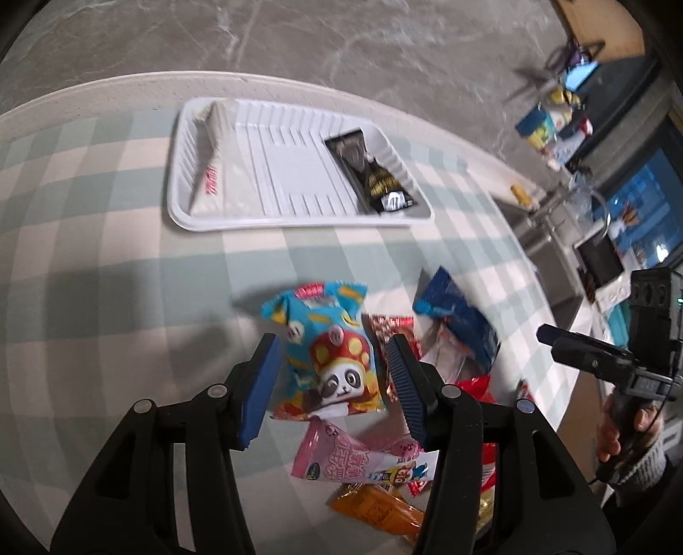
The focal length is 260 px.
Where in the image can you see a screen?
(640,205)

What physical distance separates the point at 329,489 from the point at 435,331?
17.9cm

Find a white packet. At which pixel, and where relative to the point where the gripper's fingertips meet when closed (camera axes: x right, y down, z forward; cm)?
[217,157], offset (-9.4, -13.1, 5.6)

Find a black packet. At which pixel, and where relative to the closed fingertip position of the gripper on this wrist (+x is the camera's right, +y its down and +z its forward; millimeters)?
(376, 175), offset (47, -145, 144)

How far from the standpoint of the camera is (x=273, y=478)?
13.4 centimetres

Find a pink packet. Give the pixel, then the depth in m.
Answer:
[354, 457], 0.139 m

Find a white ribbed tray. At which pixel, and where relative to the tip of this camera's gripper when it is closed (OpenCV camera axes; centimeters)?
(298, 220), offset (-2.8, -7.9, 7.8)

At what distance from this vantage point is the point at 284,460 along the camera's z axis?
144mm

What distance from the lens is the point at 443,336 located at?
0.773 ft

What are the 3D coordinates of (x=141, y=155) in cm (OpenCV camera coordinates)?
(-19.8, -12.5, 20.0)

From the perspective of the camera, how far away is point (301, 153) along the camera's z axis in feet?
0.973

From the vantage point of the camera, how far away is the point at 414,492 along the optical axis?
156 millimetres

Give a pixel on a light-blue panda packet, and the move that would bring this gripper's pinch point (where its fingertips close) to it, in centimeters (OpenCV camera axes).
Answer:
[316,316], offset (-1.1, -1.0, 3.5)

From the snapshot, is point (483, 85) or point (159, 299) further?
point (483, 85)

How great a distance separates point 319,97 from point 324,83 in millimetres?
24

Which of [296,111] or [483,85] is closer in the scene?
[296,111]

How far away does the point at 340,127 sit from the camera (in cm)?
34.3

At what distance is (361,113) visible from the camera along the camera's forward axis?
1.153 feet

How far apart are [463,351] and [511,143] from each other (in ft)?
2.085

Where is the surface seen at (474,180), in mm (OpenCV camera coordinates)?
(337, -229, 542)

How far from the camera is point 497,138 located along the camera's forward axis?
1.646 ft

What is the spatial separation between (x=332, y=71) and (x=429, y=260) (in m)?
0.286

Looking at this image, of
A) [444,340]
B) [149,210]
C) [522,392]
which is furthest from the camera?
[522,392]
